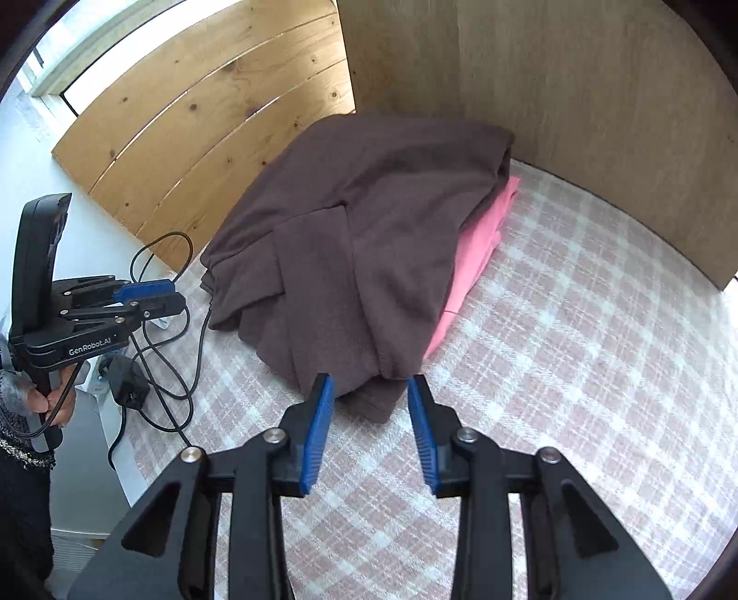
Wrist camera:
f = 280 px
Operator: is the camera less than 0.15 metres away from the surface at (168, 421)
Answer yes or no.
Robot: no
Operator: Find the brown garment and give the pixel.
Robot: (351, 240)
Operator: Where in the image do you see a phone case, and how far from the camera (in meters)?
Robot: I'd need a view that shows the phone case, and this one doesn't.
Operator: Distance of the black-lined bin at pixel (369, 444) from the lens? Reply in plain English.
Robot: I don't see a black-lined bin.
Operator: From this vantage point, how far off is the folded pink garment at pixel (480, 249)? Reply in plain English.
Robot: The scene depth at the folded pink garment at pixel (480, 249) is 0.210 metres.
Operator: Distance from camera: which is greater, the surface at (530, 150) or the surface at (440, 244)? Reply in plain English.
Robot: Checking the surface at (530, 150) against the surface at (440, 244), the farther from the camera turns out to be the surface at (530, 150).
